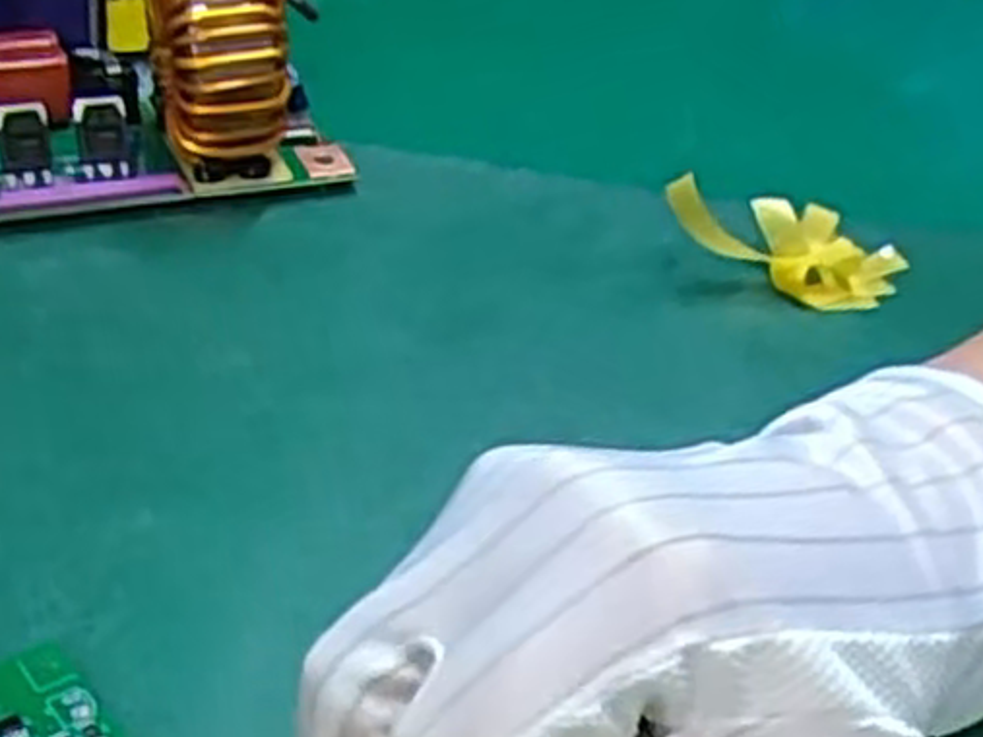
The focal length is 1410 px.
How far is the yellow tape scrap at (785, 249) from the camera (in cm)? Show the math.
Edges: (676, 178), (884, 300)
Physical size ≈ 7.2 cm
Size in the image = sqrt((884 - 676)^2 + (300 - 178)^2) = 241 px
Distance from the camera = focal length * physical size / size in the image = 1410 * 7.2 / 241 = 42.1 cm
